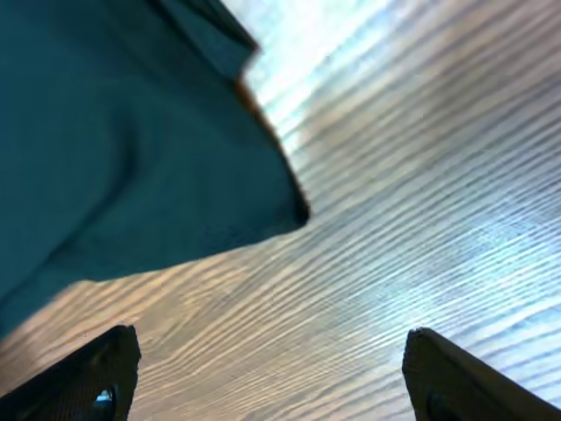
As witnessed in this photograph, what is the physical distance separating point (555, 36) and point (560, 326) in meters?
0.138

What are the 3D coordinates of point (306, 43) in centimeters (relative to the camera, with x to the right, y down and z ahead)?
(1.1, -7.3, 16.6)

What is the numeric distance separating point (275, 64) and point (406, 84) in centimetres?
5.9

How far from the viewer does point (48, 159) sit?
221 mm

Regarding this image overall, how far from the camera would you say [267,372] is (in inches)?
10.25

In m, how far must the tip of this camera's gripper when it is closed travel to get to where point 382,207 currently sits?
0.115

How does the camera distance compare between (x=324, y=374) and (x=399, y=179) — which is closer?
(x=399, y=179)

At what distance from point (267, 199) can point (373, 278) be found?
0.237 ft

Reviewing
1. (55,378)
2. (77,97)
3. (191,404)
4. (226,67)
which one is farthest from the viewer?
(191,404)

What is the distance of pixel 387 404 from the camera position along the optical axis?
0.245m

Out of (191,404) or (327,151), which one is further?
(191,404)

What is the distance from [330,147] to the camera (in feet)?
0.601

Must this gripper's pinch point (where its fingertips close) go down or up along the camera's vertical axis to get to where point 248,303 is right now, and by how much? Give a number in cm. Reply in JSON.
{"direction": "down", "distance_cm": 2.4}

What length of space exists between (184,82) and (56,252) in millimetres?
158

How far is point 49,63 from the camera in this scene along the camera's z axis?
19.6 centimetres

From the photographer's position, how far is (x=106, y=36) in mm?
182

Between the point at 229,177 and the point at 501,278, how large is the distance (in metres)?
0.147

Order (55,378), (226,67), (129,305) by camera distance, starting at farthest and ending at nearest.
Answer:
1. (129,305)
2. (226,67)
3. (55,378)

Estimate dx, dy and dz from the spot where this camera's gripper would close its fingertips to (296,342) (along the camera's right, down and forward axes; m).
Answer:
(0.013, 0.049, 0.147)

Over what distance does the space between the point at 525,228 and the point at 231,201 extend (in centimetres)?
14.3

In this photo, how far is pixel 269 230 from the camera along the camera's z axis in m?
0.210

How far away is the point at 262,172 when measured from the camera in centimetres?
19.6

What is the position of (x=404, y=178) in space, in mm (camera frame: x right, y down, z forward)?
(59, -15, 181)

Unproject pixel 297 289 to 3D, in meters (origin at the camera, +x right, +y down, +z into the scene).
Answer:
(0.010, 0.046, 0.224)

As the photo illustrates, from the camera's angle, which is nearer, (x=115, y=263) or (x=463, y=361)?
(x=463, y=361)

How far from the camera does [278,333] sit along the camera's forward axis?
0.796 feet

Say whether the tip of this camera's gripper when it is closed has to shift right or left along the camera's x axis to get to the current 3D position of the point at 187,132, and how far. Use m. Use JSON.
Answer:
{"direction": "left", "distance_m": 0.045}
